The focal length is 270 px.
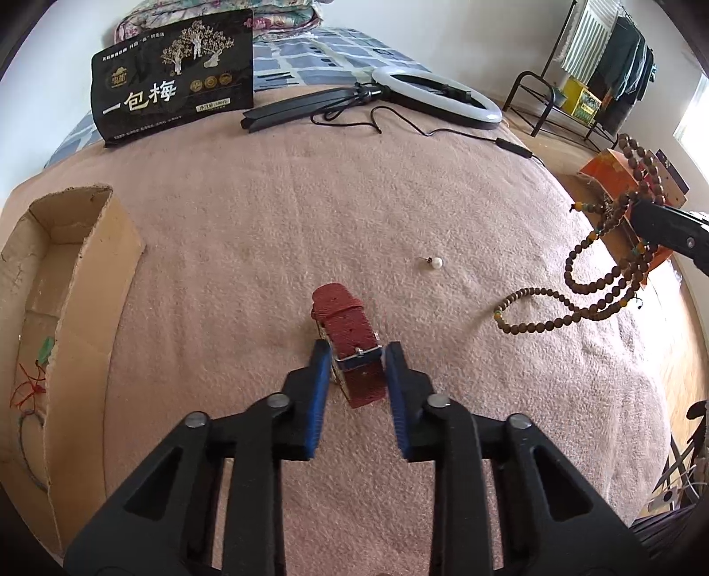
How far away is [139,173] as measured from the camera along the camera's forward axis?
0.227m

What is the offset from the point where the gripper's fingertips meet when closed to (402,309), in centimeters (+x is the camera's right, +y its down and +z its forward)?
(3.3, -1.4, 5.8)

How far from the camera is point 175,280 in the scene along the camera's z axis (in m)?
0.173

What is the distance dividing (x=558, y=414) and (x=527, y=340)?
73mm

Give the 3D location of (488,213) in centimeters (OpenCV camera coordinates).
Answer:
(14.1, -7.1, 25.9)

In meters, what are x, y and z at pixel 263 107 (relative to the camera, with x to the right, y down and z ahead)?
(-0.113, -0.214, 0.275)

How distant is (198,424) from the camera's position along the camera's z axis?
0.064 metres

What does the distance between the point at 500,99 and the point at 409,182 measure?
2.218 m

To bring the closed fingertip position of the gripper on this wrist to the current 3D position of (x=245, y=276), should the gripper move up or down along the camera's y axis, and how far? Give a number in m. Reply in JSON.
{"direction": "up", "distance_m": 0.037}

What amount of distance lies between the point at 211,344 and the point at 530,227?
1.080 feet

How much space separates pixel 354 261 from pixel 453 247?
0.297ft

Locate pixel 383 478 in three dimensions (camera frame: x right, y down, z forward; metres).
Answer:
(0.017, 0.117, 0.129)

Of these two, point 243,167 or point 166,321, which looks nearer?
point 166,321

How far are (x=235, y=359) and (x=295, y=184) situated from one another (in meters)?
0.165

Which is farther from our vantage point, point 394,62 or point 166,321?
point 394,62

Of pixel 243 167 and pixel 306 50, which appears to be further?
pixel 306 50

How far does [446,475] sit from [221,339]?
153 millimetres

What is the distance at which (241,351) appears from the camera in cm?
15.7

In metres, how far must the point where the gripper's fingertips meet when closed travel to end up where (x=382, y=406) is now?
0.050

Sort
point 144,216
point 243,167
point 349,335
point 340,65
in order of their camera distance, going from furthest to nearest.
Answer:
point 340,65 → point 243,167 → point 144,216 → point 349,335

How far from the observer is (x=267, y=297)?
7.05 inches

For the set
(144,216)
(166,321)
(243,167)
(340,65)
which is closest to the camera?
(166,321)

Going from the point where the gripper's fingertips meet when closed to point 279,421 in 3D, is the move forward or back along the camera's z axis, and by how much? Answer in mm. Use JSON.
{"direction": "back", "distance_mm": 59}

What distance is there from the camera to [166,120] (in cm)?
26.3

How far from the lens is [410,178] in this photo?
0.269 meters

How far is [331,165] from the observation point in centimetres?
26.0

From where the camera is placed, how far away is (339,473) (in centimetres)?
12.9
